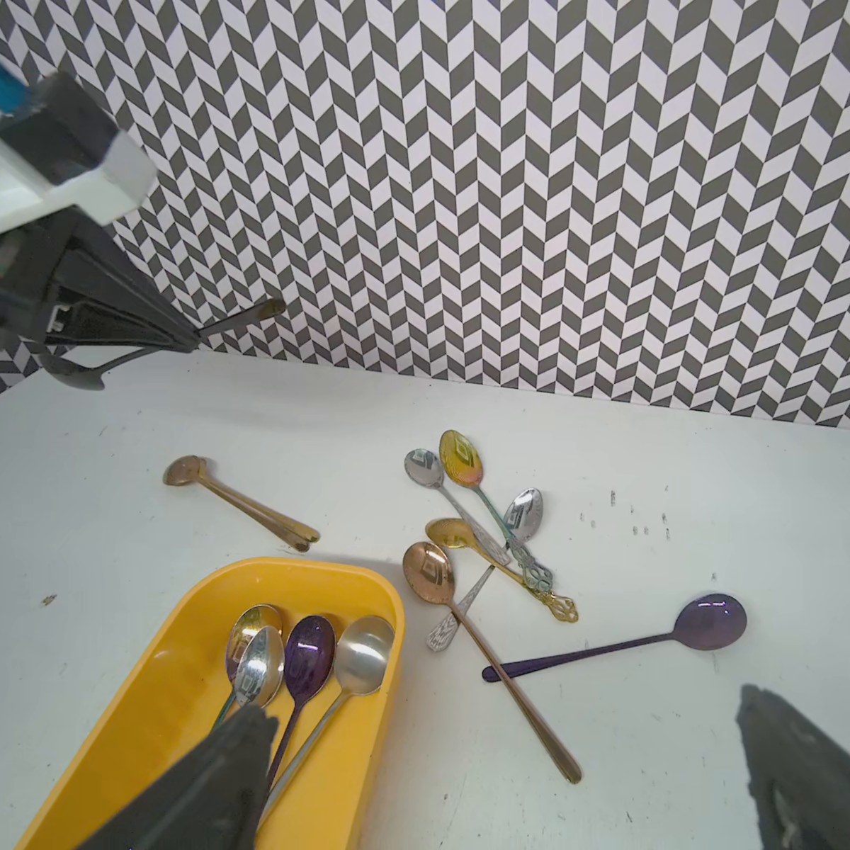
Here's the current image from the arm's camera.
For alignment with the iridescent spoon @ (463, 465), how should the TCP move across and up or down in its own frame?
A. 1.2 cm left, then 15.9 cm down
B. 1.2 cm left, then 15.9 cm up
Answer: A
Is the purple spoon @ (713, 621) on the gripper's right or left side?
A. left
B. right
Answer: B
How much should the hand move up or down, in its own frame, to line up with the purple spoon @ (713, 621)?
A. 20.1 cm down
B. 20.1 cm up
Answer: A
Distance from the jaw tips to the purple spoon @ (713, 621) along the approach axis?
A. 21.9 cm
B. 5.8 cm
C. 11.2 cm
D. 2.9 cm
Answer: A
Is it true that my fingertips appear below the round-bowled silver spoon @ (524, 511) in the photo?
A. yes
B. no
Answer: A
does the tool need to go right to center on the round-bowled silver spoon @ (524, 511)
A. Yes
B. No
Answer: A
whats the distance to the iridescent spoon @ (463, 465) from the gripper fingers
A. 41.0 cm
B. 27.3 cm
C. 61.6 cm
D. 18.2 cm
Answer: A
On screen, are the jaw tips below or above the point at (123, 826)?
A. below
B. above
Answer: B
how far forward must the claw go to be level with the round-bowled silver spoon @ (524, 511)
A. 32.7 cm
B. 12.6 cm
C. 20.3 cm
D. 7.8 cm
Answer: A
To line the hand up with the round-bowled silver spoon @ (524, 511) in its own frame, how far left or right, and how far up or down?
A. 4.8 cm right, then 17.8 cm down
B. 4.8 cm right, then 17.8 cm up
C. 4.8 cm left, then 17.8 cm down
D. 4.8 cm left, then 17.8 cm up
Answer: A
